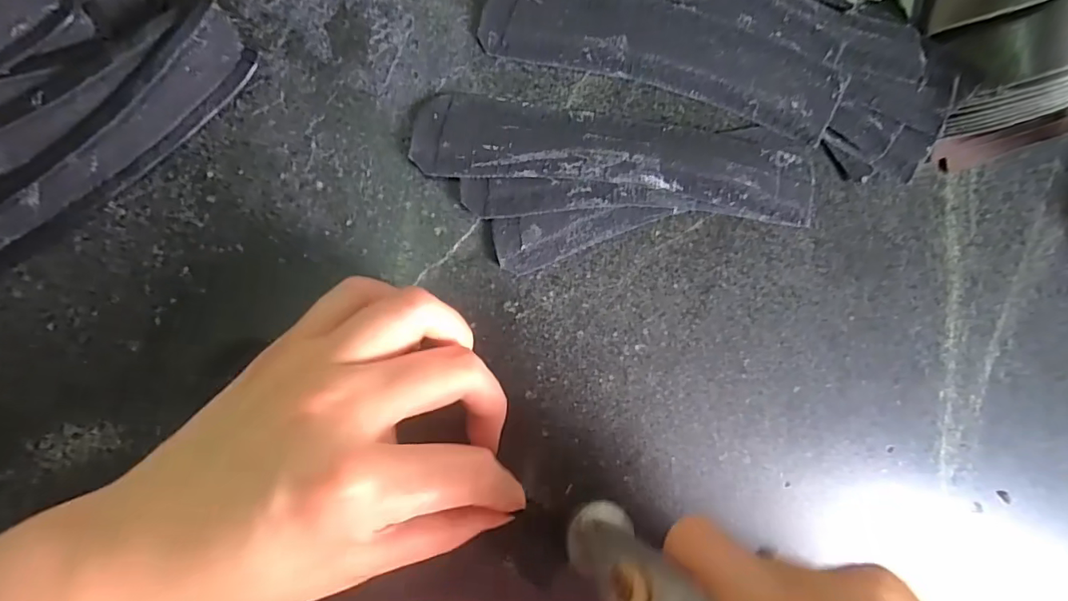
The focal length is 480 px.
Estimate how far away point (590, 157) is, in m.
0.216
